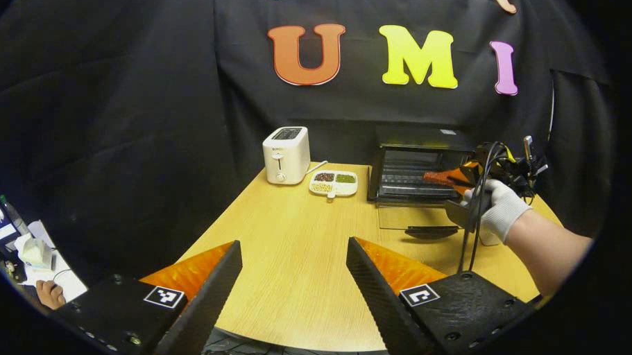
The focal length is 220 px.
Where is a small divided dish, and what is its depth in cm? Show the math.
Pixel: (334, 183)
Edge pixels: (309, 184), (357, 184)
Size in the image = 357 - 309 = 48 px
Actual size ≈ 15.1 cm
Depth = focal length · actual size / size in the image = 220 · 15.1 / 48 = 69.2 cm
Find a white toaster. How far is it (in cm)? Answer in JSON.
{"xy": [287, 150], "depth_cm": 65.0}
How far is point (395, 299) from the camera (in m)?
0.07
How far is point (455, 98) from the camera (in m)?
0.71
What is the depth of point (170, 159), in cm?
71.3
